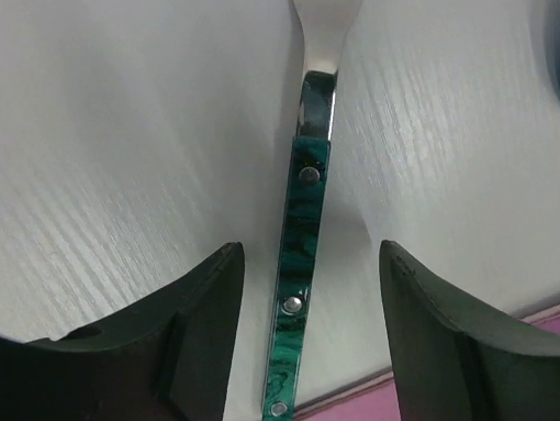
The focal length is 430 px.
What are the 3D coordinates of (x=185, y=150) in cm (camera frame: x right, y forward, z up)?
(-2.9, 13.5, 1.9)

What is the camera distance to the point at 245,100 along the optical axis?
0.433 feet

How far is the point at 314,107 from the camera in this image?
13.1 cm

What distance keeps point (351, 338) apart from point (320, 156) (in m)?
0.07

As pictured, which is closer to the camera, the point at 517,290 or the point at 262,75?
the point at 262,75

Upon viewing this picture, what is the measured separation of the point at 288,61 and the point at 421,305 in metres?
0.08

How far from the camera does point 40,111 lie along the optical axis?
5.02 inches

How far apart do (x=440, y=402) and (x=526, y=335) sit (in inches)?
0.80

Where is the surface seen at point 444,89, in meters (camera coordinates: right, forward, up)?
(0.054, 0.137, 0.040)

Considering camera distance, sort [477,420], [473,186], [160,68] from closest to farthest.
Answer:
[477,420] → [160,68] → [473,186]

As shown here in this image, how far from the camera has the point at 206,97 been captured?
0.428 ft

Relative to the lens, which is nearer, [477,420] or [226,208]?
[477,420]

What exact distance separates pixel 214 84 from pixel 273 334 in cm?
8.7

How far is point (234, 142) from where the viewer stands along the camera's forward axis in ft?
0.45

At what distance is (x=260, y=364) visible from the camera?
16.2 centimetres

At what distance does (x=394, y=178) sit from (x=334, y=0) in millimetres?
60

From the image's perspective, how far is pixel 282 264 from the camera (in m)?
0.15

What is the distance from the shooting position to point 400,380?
0.376 feet

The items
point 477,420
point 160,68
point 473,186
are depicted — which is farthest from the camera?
point 473,186

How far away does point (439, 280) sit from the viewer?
0.10 m

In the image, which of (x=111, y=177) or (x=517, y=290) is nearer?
(x=111, y=177)

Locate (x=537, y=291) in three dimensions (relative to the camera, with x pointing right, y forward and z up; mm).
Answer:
(103, 165, -33)

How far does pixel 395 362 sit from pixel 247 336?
0.06 metres
